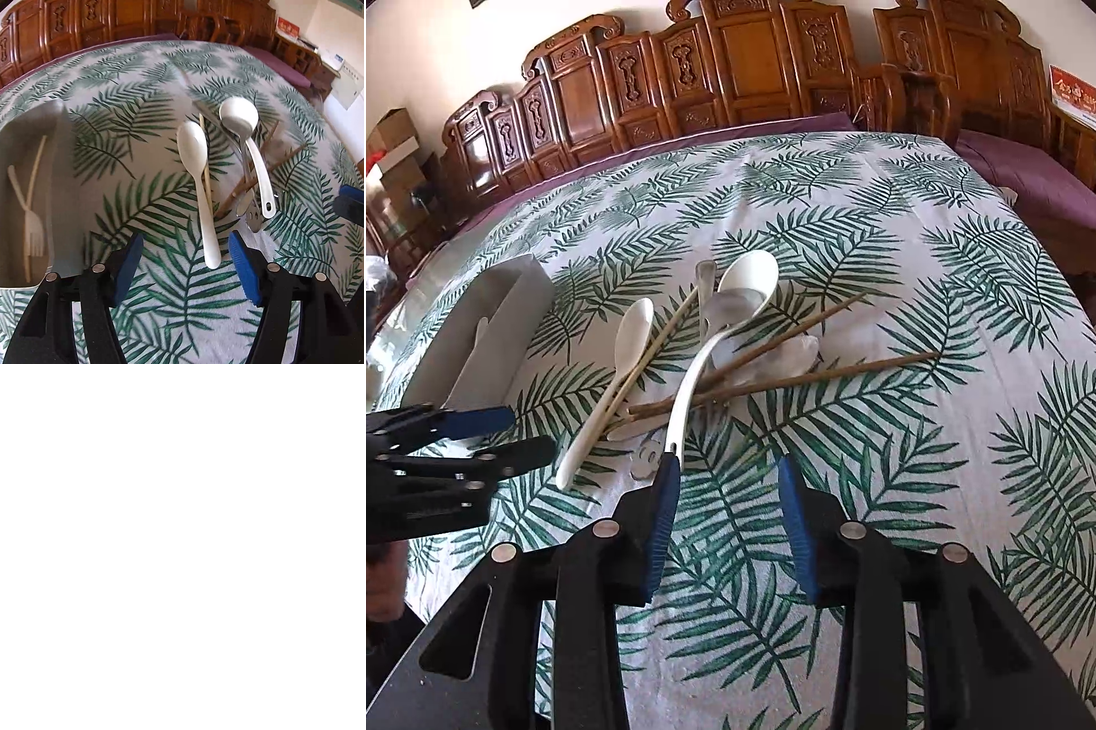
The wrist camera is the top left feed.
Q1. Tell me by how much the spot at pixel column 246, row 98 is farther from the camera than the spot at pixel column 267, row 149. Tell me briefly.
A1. Something like 2.4 in.

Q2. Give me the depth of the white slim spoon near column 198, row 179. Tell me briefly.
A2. The camera is 6.9 in from the white slim spoon near column 198, row 179.

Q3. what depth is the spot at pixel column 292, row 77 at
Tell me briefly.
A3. The spot at pixel column 292, row 77 sits about 28.9 in away.

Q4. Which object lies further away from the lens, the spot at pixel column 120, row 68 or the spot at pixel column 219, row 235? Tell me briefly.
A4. The spot at pixel column 120, row 68, it's more distant.

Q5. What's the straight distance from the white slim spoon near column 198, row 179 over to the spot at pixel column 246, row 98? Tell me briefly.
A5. Best guess: 8.3 in.

